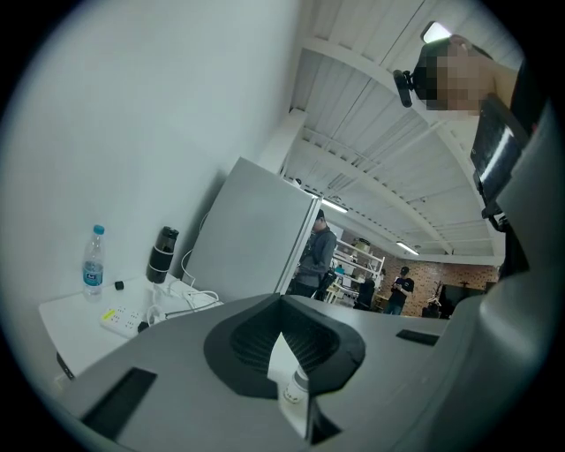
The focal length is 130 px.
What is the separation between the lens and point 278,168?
1.419 m

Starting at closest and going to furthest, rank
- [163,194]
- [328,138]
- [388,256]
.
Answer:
[163,194], [328,138], [388,256]

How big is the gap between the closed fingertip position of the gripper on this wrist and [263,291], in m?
0.674

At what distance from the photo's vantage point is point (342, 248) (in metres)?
3.824

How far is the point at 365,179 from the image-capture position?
7.127 feet

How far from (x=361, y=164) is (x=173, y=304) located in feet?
9.202

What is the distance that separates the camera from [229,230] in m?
0.654

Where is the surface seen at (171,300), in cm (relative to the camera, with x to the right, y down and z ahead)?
(-41.3, 28.4, 37.7)

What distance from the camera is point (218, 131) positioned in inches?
21.62

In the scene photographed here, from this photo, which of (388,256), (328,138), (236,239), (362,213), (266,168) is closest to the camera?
(236,239)

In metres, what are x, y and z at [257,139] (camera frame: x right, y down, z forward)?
(-0.219, -0.760, 1.064)

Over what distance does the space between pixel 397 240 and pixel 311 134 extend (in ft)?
14.036

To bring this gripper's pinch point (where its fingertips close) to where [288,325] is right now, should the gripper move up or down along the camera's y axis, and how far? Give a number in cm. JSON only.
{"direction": "down", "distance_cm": 2.8}

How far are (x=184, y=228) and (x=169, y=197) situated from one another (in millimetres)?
234

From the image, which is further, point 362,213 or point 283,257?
point 362,213

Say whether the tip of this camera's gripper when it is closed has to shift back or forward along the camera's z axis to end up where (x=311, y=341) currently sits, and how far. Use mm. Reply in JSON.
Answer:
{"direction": "back", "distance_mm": 42}

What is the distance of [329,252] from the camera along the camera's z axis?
4.226 feet

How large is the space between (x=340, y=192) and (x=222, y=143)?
300.5 cm

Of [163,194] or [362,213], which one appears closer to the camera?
[163,194]

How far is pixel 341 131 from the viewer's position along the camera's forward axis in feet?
5.325

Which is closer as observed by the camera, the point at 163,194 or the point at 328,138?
the point at 163,194

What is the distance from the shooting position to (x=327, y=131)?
1.734 meters

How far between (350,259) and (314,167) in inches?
109.76

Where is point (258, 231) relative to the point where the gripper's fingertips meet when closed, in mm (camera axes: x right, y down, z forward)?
(-133, -18, 585)

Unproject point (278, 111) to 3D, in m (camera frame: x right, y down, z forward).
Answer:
(-0.036, -1.196, 1.159)

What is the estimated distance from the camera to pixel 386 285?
3411 mm

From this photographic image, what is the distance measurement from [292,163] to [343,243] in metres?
2.544
